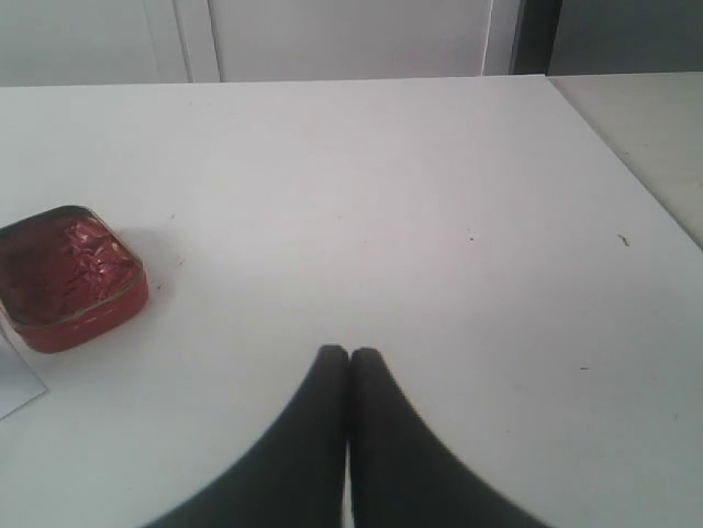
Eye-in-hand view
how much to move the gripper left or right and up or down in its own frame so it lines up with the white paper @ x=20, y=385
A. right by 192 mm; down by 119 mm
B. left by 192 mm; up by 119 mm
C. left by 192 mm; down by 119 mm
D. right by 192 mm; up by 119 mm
C. left by 192 mm; down by 119 mm
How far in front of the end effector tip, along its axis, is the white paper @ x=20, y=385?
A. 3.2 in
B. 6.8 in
B. 6.8 in
